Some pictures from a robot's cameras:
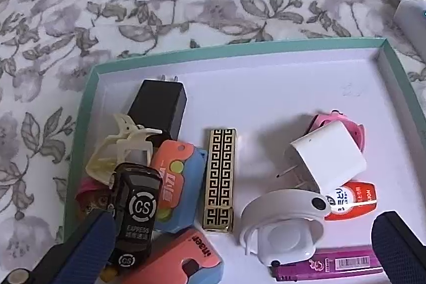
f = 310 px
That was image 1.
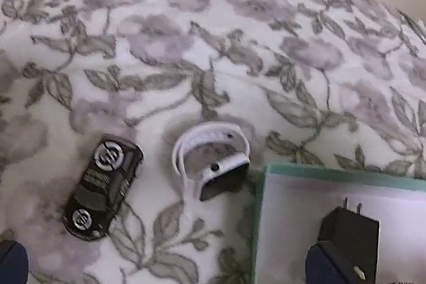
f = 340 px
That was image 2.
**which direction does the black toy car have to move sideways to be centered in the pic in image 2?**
right

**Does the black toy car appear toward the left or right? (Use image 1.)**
left

